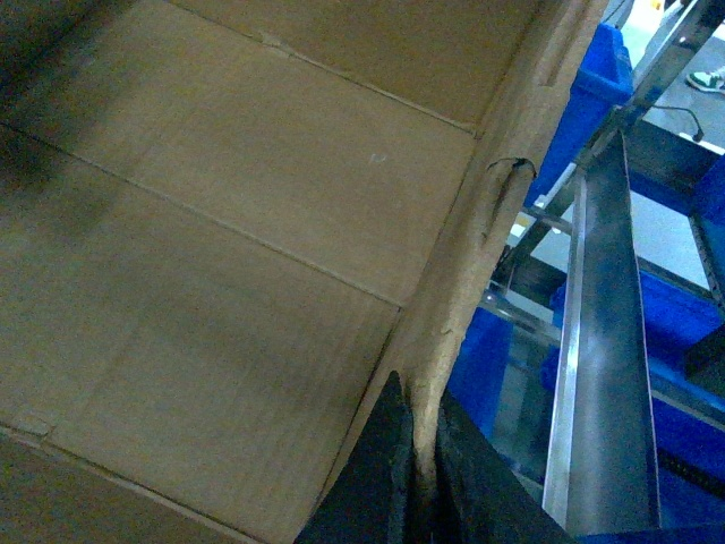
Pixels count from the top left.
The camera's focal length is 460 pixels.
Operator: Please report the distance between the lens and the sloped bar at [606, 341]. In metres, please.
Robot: 0.439 metres.
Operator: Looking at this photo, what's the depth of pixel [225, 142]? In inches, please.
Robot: Around 12.1 inches.
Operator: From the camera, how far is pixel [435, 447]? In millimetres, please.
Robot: Roughly 78 millimetres.
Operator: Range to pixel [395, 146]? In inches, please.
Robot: Close to 12.7 inches.
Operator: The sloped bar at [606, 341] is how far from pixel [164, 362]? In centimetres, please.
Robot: About 39.3 centimetres, straight-line.
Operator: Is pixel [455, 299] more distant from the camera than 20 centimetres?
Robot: no
